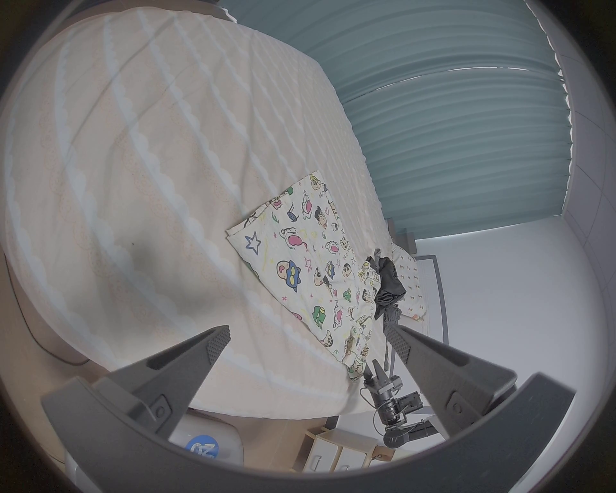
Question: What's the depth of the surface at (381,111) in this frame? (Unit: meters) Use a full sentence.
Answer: The surface at (381,111) is at a depth of 1.044 meters.

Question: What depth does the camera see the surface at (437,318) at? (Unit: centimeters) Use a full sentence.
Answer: The surface at (437,318) sits 110.1 centimeters from the camera.

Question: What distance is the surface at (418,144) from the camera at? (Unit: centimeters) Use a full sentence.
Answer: The distance between the lens and the surface at (418,144) is 112.3 centimeters.

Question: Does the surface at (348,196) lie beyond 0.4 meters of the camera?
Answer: Yes.

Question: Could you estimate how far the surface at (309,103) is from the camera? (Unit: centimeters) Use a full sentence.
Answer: The camera is separated from the surface at (309,103) by 47.8 centimeters.

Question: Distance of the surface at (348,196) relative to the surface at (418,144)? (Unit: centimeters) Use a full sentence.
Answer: The segment joining the surface at (418,144) and the surface at (348,196) has a length of 116.2 centimeters.

